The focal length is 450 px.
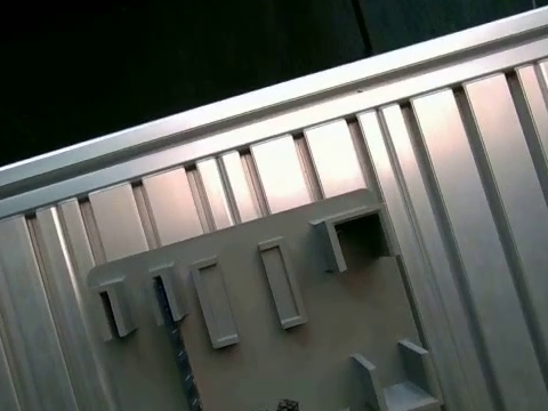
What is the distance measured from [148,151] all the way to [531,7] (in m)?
1.29

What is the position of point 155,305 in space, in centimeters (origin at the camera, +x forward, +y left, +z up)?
(27.8, 7.5, -6.3)

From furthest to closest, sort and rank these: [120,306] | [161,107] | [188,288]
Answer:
[161,107] → [188,288] → [120,306]

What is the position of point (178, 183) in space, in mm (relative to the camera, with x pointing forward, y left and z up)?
(318, 68, 16)

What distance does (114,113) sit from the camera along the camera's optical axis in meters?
1.15

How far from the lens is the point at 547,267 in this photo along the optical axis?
12.97 inches

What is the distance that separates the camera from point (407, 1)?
124.2 cm

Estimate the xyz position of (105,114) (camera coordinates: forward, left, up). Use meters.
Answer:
(1.144, 0.431, 0.232)

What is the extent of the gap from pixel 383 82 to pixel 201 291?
198 mm

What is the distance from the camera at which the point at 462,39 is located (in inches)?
13.46

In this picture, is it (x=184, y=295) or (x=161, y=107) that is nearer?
(x=184, y=295)

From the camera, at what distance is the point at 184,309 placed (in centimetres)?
29.8

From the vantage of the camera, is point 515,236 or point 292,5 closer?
point 515,236

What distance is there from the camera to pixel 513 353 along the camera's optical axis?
0.32m

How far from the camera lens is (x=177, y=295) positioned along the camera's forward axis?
11.47 inches

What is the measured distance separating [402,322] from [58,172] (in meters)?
0.26

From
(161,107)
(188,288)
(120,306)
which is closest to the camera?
(120,306)

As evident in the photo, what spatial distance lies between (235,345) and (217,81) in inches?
38.18

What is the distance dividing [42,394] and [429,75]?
355 millimetres

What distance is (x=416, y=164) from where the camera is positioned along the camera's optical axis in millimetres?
332

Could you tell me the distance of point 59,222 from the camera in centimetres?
31.1

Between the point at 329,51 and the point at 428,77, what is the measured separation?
914 millimetres

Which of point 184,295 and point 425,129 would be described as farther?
point 425,129
